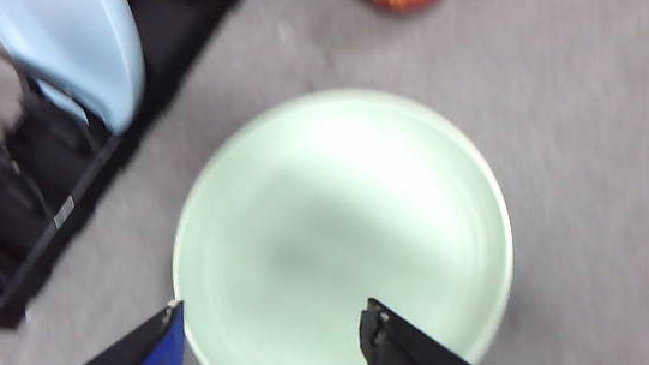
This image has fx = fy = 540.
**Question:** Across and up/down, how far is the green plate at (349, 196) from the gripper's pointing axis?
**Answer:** Move the gripper 4.9 centimeters right and 4.3 centimeters down.

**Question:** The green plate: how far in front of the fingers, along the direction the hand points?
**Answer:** Roughly 21.6 centimeters ahead of the tips.

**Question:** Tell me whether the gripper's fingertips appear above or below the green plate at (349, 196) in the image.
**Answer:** The gripper's fingertips appear below the green plate at (349, 196) in the image.

